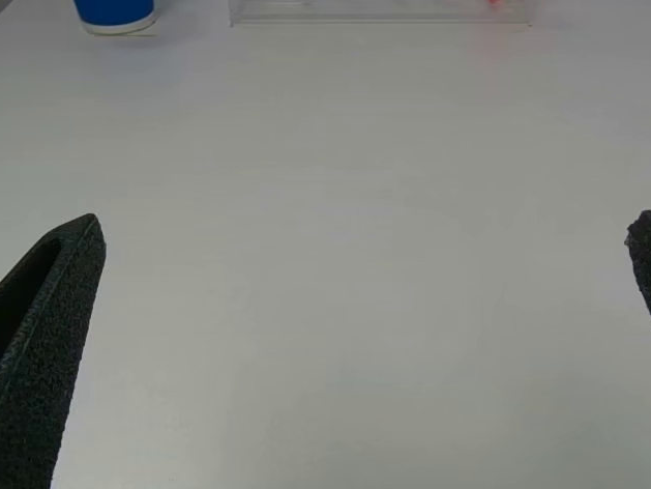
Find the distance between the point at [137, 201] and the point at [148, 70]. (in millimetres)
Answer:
about 160 millimetres
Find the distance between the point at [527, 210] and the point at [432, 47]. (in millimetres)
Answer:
about 205 millimetres
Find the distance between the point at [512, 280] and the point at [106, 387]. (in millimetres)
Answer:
about 180 millimetres
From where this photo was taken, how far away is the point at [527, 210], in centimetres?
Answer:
about 34.3 centimetres
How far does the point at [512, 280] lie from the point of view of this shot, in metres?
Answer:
about 0.303 metres
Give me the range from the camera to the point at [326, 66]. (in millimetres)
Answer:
about 472 millimetres
